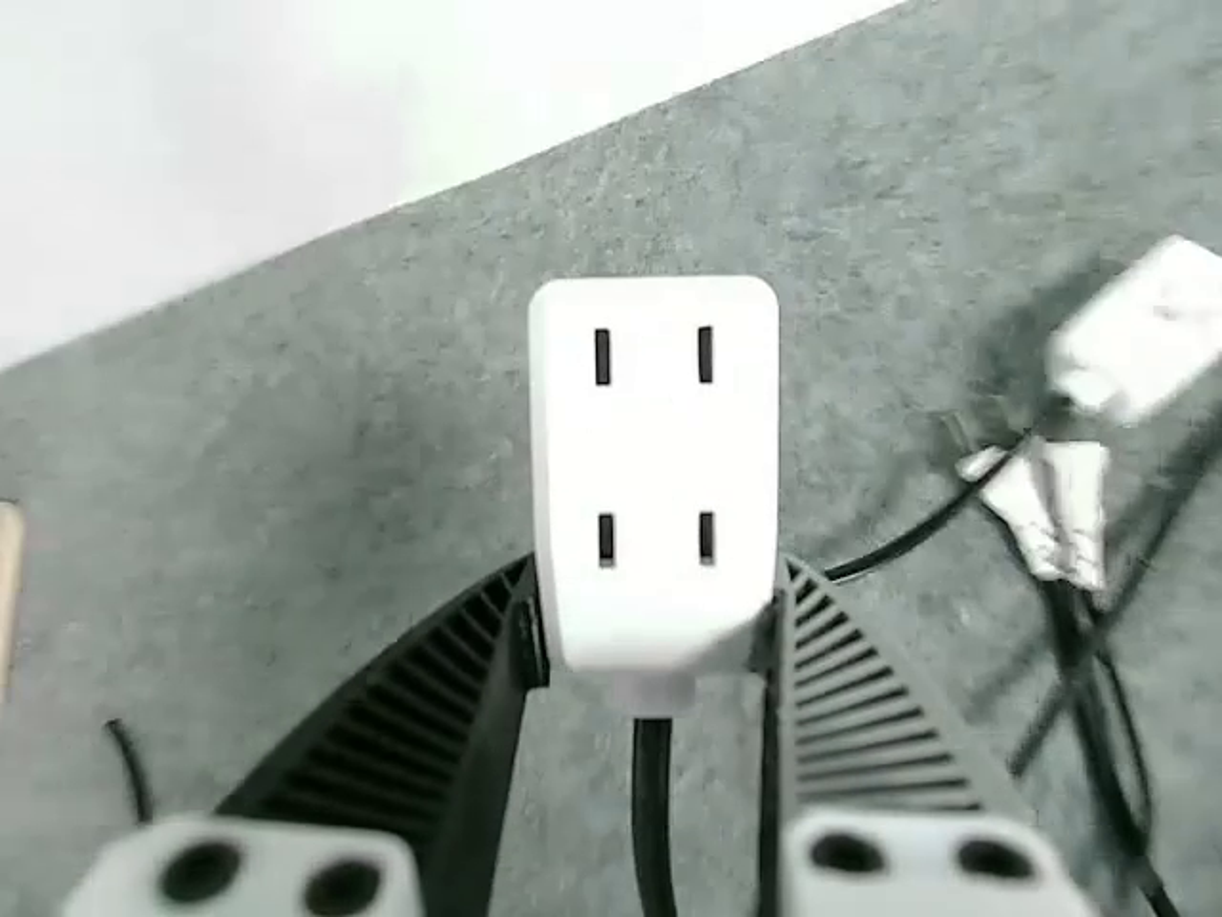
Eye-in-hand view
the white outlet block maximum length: 5.3 cm.
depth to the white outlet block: 11.2 cm.
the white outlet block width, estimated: 3.2 cm.
